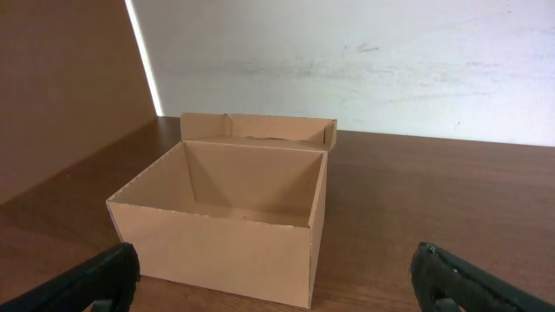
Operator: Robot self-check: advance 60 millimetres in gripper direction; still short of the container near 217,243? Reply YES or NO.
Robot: YES.
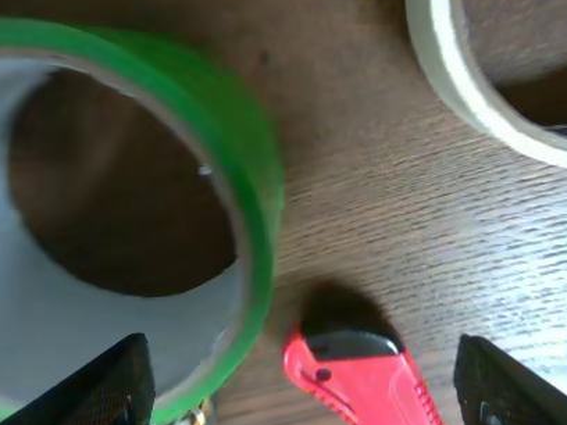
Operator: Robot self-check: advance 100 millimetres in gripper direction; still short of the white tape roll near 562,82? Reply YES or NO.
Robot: NO.
